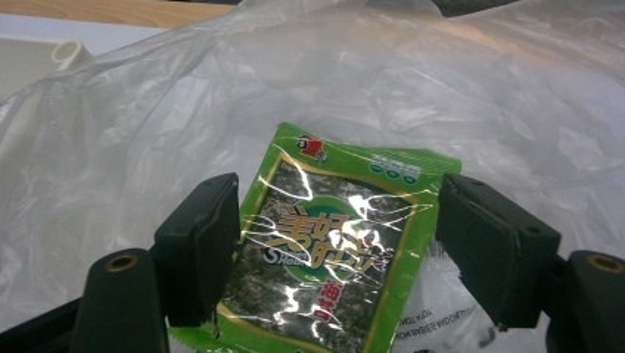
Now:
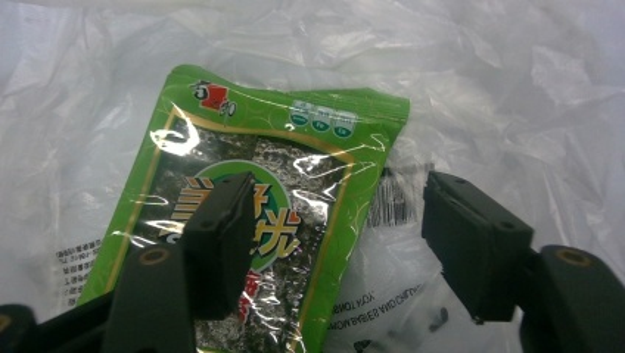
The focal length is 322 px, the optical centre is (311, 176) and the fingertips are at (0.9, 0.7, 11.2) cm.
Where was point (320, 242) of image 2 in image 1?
[389, 263]
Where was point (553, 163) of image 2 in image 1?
[578, 212]
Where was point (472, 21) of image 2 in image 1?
[510, 105]
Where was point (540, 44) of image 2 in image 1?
[564, 126]
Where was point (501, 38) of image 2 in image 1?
[534, 119]
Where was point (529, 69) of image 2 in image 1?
[557, 143]
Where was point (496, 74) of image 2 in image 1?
[530, 145]
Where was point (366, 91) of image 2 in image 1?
[426, 151]
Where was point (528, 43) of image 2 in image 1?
[555, 124]
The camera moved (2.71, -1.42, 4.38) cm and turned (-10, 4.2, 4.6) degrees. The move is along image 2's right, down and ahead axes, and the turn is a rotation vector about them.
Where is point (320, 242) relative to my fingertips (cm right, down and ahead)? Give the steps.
Same point in image 1: (389, 263)
Lens distortion: small
Without the rotation = (389, 263) rotated by (10, -4.2, -4.6) degrees = (367, 199)
Shift in x = 367 − 320 = 47 px
Pixels from centre = 367 − 311 = 56 px
Depth = (focal length × move right − pixels from centre × move ahead) ÷ shift = (322 × 2.71 − 56 × 4.38) ÷ 47 = (872.62 − 245.28) ÷ 47 = 627.34 ÷ 47 = 13.3 cm
Right of the camera = (x − centre x) × depth ÷ focal length = (320 − 311) × 13.3 ÷ 322 = 0.4 cm
Down from the camera = (y − centre y) × depth ÷ focal length = (242 − 176) × 13.3 ÷ 322 = 2.7 cm
From the fingertips = (right, down, depth) − fingertips = (0.4, 2.7, 13.3) − (0.9, 0.7, 11.2) = (-0.5, 2.0, 2.1) cm
Between the fingers? no
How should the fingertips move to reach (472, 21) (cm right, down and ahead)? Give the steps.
Same point in image 1: (510, 105)
Lens distortion: small, but there's too little parallax to triangulate reliably
Depth by eye ≈ 13.4 cm
Right of the camera = (x − centre x) × depth ÷ focal length = (472 − 311) × 13.4 ÷ 322 = 6.7 cm
Down from the camera = (y − centre y) × depth ÷ focal length = (21 − 176) × 13.4 ÷ 322 = -6.5 cm
From the fingertips = (right, down, depth) − fingertips = (6.7, -6.5, 13.4) − (0.9, 0.7, 11.2) = (5.8, -7.2, 2.2) cm
Between the fingers? no
